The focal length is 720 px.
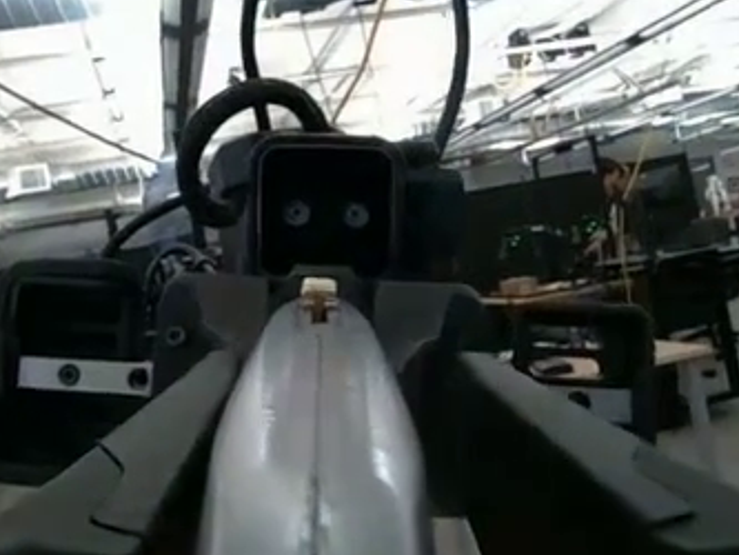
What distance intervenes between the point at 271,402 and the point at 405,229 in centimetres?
15.2

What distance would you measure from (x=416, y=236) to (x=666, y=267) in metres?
4.174

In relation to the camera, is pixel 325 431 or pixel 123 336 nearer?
pixel 325 431

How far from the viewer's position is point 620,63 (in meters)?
4.742

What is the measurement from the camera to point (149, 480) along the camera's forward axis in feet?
0.212

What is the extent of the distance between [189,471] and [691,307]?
4499 mm

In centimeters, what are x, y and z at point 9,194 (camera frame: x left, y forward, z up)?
(213.6, 406.6, 49.4)

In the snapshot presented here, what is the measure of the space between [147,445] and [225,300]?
11.1 centimetres

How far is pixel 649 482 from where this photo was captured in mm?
70

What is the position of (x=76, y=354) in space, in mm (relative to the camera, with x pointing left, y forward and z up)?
(86, 203, -22)

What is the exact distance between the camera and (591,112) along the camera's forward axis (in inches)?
188.37

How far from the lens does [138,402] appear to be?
7.91 inches

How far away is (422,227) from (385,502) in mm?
165

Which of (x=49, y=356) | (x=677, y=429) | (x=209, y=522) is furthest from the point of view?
(x=677, y=429)

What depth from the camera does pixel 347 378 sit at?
0.285 ft

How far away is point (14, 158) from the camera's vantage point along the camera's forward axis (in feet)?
13.460

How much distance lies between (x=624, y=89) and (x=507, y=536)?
16.712ft

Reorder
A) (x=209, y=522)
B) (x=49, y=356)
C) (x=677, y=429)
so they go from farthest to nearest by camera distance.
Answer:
1. (x=677, y=429)
2. (x=49, y=356)
3. (x=209, y=522)

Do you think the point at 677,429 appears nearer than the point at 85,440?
No

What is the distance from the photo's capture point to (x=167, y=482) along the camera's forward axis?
0.212ft

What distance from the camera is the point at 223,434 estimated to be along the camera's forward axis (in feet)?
0.255

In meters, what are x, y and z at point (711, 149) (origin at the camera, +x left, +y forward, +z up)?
(-2.145, 4.833, 0.812)

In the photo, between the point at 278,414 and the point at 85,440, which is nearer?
the point at 278,414
